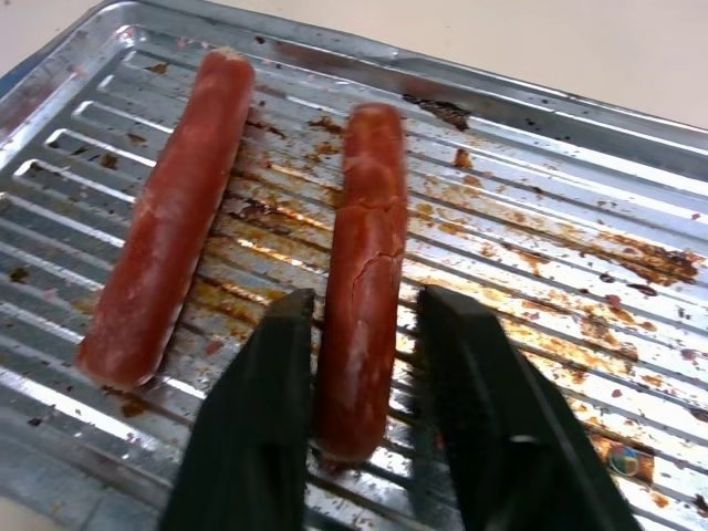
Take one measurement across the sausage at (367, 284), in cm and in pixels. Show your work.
Physical span ~ 1.5 cm
Endpoints: (327, 280), (398, 288)
Span in the image = sqrt((398 - 327)**2 + (288 - 280)**2) = 71 px
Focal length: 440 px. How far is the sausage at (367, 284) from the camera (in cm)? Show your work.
Depth = focal length * physical span / span in the image = 440 * 1.5 / 71 = 9.3 cm
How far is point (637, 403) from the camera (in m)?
0.097
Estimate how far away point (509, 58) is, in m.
0.145
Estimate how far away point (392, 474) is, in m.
0.091
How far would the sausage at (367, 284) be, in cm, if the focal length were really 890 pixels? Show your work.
Depth = focal length * physical span / span in the image = 890 * 1.5 / 71 = 18.8 cm
